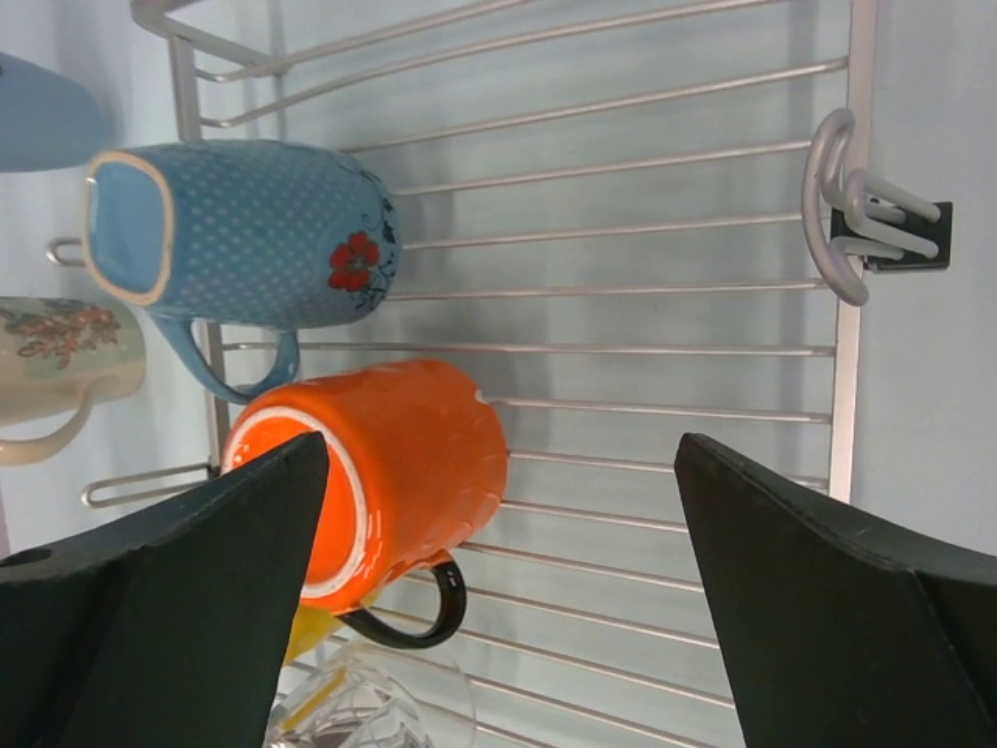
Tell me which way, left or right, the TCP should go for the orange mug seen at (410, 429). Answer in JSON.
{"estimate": "left"}

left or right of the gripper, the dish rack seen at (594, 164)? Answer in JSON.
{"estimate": "right"}

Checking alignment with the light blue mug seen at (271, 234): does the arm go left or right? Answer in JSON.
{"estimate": "left"}

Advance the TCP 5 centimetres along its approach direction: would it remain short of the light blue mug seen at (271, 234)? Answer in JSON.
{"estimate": true}

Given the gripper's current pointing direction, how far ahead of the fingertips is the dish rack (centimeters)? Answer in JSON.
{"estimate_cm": 17.1}

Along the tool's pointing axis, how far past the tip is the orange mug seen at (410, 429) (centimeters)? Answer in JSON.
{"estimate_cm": 4.5}

